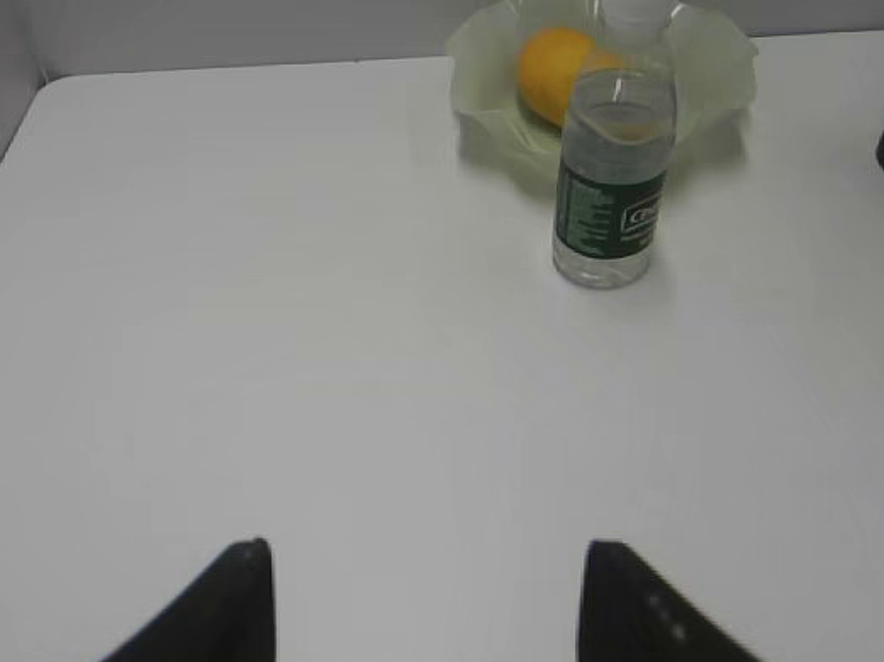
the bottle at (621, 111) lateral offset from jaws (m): right: 0.105
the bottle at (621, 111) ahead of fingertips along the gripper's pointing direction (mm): 343
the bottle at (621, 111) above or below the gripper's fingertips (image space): above
